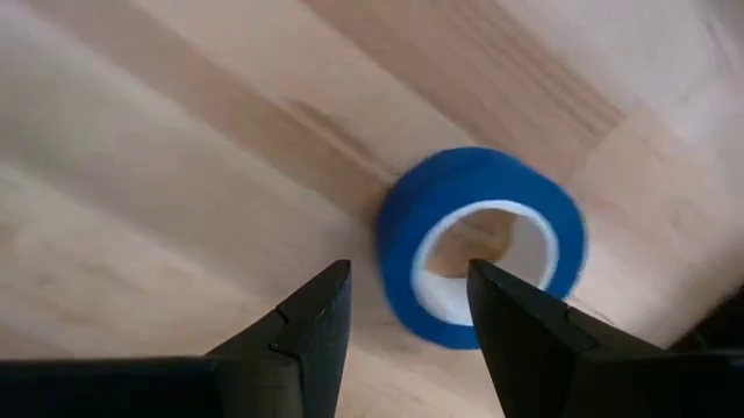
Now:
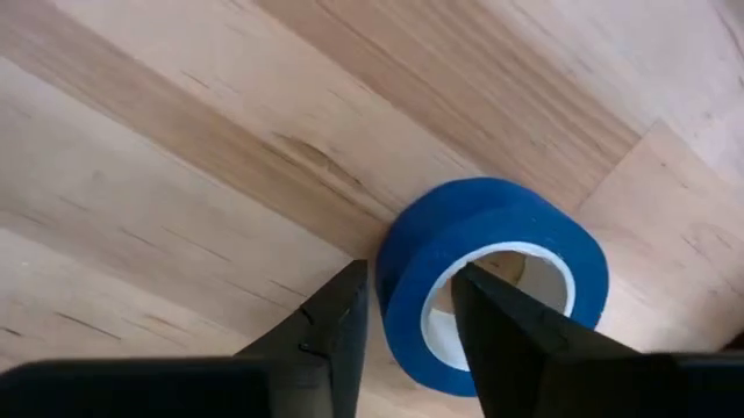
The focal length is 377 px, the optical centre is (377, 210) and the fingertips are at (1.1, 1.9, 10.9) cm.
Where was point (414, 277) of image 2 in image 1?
[408, 234]
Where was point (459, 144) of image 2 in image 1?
[458, 117]
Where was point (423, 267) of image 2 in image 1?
[417, 223]
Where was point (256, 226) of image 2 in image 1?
[263, 186]
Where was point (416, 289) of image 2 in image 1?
[410, 245]
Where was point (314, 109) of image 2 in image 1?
[326, 81]
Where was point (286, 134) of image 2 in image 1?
[299, 102]
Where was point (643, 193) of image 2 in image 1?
[626, 168]
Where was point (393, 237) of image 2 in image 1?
[391, 198]
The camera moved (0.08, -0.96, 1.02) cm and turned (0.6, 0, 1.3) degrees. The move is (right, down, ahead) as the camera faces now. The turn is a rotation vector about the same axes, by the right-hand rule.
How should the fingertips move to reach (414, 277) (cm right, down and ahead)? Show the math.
In image 1: (408, 234)
Lens distortion: small
Without the rotation = (408, 234) rotated by (-0.6, 0, -1.3) degrees = (409, 237)
Shift in y = 237 - 277 = -40 px
Pixels from centre = 237 - 210 = 27 px
Depth = (focal length * move down - pixels from centre * move ahead) / shift = (377 * (-0.96) - 27 * 1.02) / (-40) = (-361.92 - 27.54) / (-40) = -389.46 / (-40) = 9.7 cm
Right of the camera = (x - centre x) * depth / focal length = (414 - 377) * 9.7 / 377 = 1.0 cm
Down from the camera = (y - centre y) * depth / focal length = (277 - 210) * 9.7 / 377 = 1.7 cm
From the fingertips = (right, down, depth) - fingertips = (1.0, 1.7, 9.7) - (1.1, 1.9, 10.9) = (-0.1, -0.2, -1.2) cm
Would closing now pinch that exact spot? yes
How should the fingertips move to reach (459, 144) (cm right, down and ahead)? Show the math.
In image 1: (458, 117)
Lens distortion: small
Without the rotation = (458, 117) rotated by (-0.6, 0, -1.3) degrees = (456, 119)
Shift in y = 119 - 144 = -25 px
Pixels from centre = 119 - 210 = -91 px
Depth = (focal length * move down - pixels from centre * move ahead) / shift = (377 * (-0.96) - (-91) * 1.02) / (-25) = (-361.92 - (-92.82)) / (-25) = -269.1 / (-25) = 10.8 cm
Right of the camera = (x - centre x) * depth / focal length = (459 - 377) * 10.8 / 377 = 2.3 cm
Down from the camera = (y - centre y) * depth / focal length = (144 - 210) * 10.8 / 377 = -1.9 cm
From the fingertips = (right, down, depth) - fingertips = (2.3, -1.9, 10.8) - (1.1, 1.9, 10.9) = (1.2, -3.8, -0.1) cm
Would closing now pinch that exact spot? no
